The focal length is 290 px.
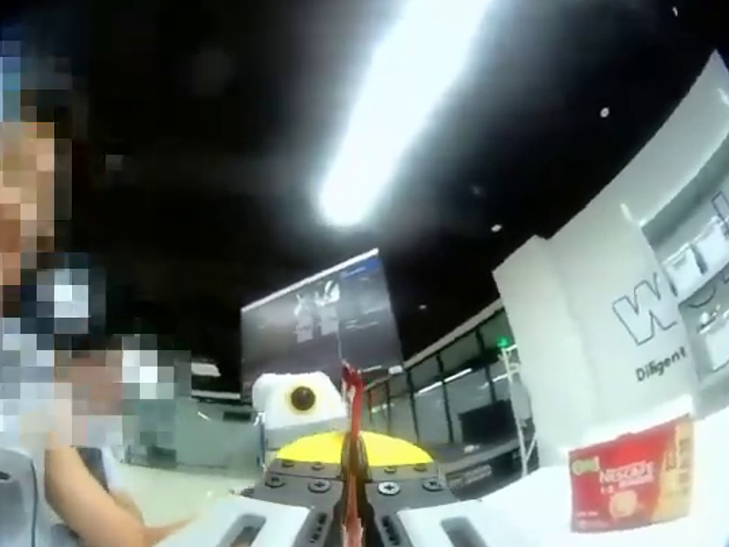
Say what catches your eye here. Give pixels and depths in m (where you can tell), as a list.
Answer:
- white wall (637, 312)
- box (630, 475)
- dark screen (318, 326): 0.810 m

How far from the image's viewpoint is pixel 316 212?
2261 mm

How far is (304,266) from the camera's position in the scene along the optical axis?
2754 mm

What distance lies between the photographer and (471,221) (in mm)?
2462

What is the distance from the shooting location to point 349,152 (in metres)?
1.75

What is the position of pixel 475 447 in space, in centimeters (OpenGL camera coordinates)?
(103.8, -155.4, -212.9)

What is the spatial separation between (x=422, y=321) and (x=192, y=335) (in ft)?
10.79

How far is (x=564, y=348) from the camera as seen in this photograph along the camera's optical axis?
2.07 meters

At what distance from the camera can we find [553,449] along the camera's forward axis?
184.3 cm

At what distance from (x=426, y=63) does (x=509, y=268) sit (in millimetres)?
2275

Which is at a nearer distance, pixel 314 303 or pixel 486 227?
pixel 314 303

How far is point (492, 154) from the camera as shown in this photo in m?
1.89

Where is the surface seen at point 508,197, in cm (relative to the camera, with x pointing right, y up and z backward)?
(125.5, 68.2, -223.4)

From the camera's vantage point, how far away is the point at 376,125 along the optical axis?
61.18 inches

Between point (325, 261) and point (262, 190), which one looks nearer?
point (262, 190)

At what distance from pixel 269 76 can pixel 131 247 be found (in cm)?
210.5

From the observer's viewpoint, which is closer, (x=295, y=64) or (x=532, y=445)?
(x=295, y=64)

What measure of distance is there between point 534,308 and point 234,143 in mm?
2925
